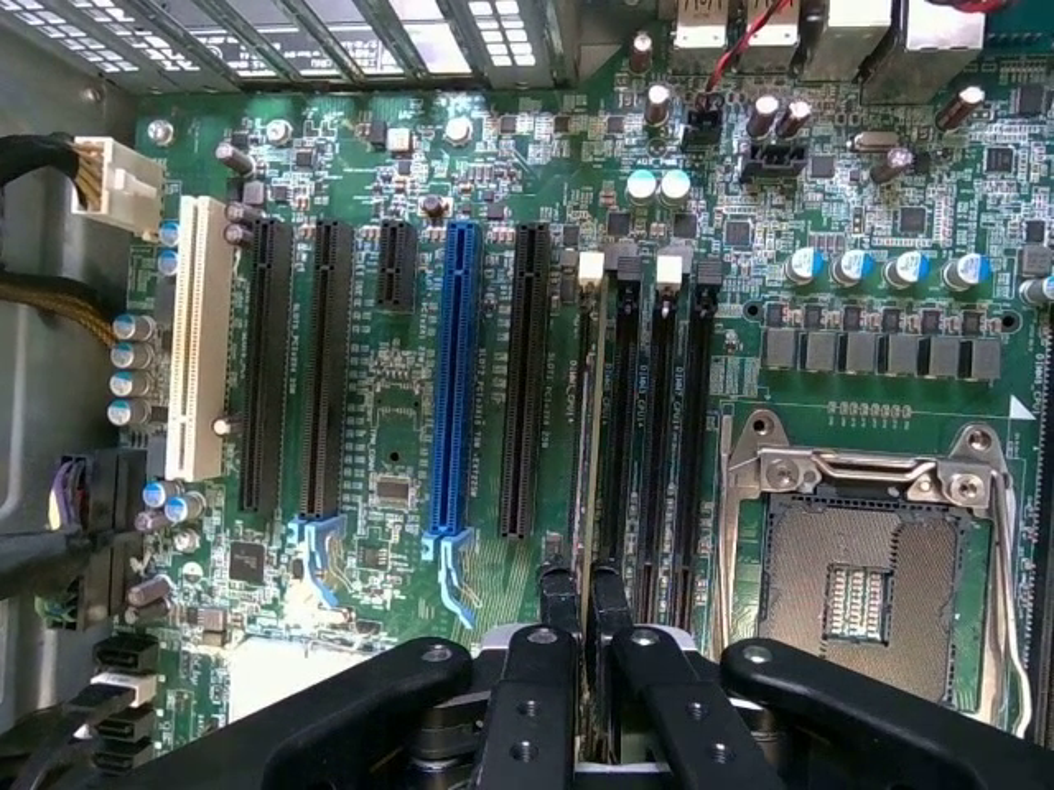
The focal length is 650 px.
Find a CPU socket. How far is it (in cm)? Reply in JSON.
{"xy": [857, 575], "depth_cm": 17.6}
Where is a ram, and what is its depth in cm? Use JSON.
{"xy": [582, 430], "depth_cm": 18.7}
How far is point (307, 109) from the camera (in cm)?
20.3
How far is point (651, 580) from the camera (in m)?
0.184
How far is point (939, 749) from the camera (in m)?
0.077
